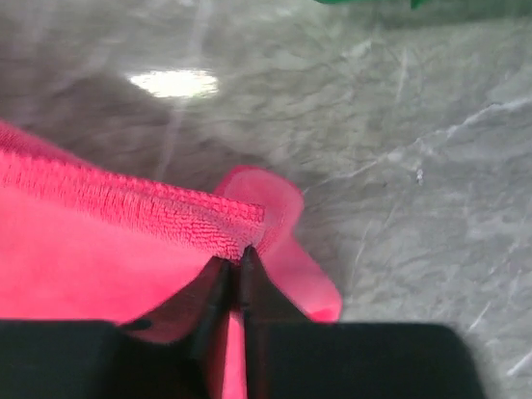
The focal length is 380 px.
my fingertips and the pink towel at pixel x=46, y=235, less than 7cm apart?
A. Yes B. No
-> B
